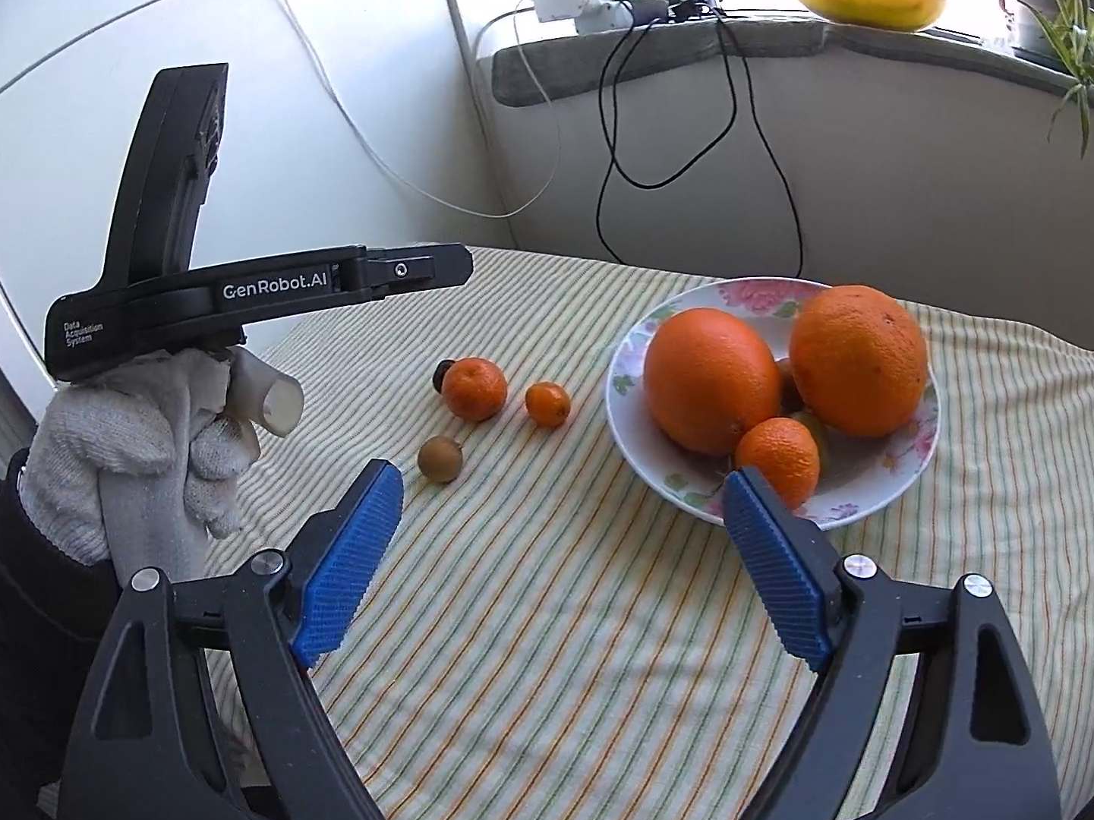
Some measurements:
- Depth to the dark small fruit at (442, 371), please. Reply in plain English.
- The distance from the camera to the dark small fruit at (442, 371) is 11.8 inches.
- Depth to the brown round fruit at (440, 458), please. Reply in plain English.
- The distance from the camera to the brown round fruit at (440, 458) is 9.5 inches.
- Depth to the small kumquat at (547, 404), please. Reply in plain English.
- The distance from the camera to the small kumquat at (547, 404) is 10.2 inches.
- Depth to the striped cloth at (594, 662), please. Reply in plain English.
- The distance from the camera to the striped cloth at (594, 662) is 6.0 inches.
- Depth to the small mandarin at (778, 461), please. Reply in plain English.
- The distance from the camera to the small mandarin at (778, 461) is 6.1 inches.
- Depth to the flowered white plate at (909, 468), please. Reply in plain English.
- The distance from the camera to the flowered white plate at (909, 468) is 6.1 inches.
